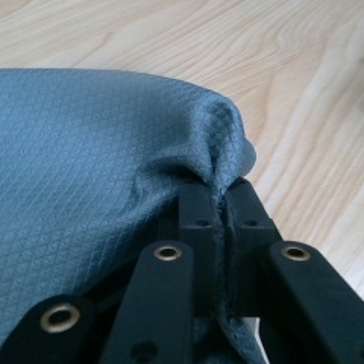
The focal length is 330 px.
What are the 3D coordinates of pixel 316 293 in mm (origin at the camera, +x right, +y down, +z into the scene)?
(24, 20, 58)

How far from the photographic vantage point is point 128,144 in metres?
0.126

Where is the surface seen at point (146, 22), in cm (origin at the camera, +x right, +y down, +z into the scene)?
(-2.5, -11.4, 23.4)

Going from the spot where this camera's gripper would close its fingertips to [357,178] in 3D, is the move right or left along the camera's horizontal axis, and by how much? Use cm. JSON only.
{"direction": "right", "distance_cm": 8.9}

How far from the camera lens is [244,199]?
91 mm

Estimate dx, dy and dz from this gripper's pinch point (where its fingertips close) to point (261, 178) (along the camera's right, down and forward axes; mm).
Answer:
(33, -10, 58)

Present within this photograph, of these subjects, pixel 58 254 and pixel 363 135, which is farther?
pixel 363 135

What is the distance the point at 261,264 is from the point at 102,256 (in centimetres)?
4.8

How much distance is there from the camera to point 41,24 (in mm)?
212

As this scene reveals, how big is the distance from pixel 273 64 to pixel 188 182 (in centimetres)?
16.7

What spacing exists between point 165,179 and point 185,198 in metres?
0.019

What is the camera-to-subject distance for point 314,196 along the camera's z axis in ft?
0.561

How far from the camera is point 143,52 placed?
0.214 meters

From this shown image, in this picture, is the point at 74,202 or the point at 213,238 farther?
the point at 74,202

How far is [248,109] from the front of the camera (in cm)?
20.0

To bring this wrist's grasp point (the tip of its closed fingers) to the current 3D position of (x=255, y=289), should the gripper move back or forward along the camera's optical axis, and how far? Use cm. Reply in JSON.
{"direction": "back", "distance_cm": 3.5}

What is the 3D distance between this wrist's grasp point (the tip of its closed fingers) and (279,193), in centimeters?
6.9

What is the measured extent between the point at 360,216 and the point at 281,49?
139 millimetres

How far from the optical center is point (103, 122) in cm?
12.8

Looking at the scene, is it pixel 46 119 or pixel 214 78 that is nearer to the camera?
pixel 46 119

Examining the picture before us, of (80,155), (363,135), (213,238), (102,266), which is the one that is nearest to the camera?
(213,238)

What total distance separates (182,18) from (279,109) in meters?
0.106

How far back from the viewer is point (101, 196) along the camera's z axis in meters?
0.110

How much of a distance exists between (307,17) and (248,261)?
27.2cm

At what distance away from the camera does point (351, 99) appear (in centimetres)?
22.4

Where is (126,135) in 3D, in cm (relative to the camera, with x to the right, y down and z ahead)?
(-2.2, -1.8, 12.9)

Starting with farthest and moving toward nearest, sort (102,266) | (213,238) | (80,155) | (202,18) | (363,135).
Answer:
(202,18), (363,135), (80,155), (102,266), (213,238)
